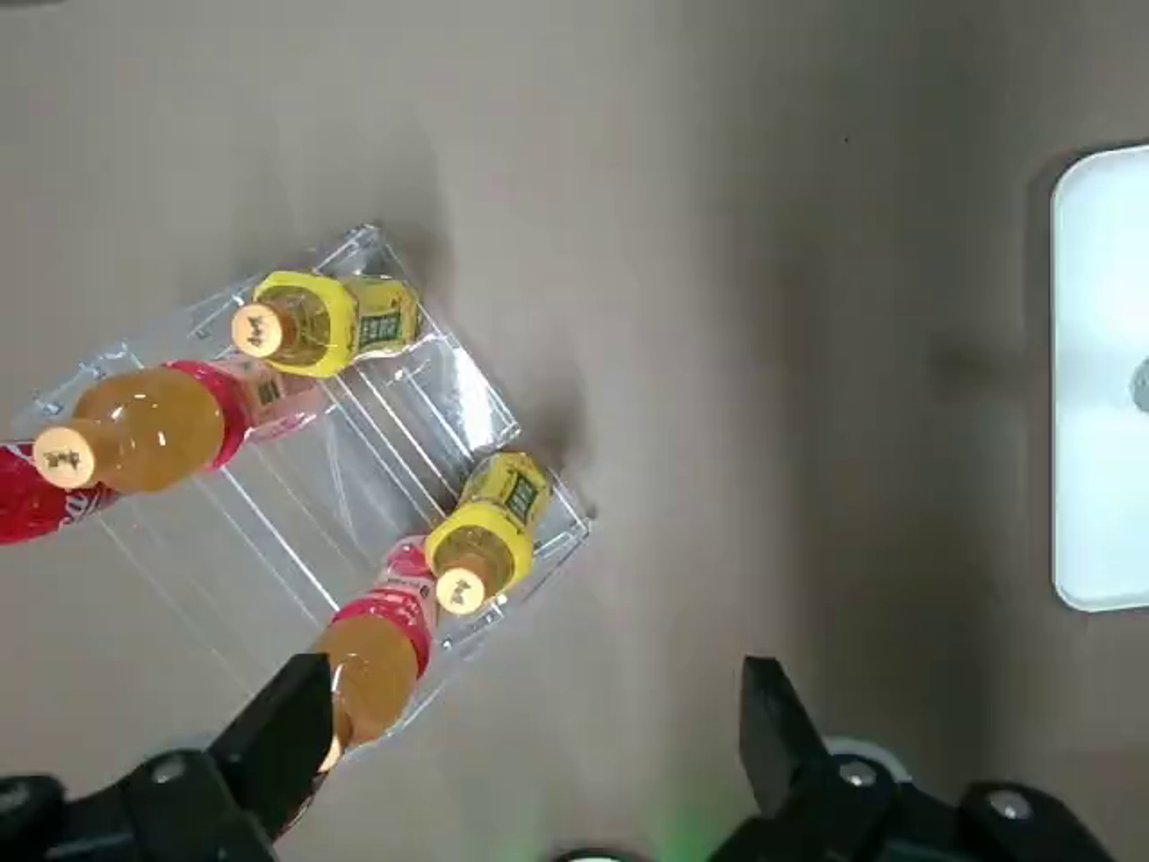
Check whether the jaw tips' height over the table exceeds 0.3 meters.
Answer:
Yep.
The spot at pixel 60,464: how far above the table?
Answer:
0.295 meters.
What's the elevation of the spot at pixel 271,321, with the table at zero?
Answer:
0.218 meters.
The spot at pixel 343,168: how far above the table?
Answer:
0.000 meters.
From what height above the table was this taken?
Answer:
0.584 meters.
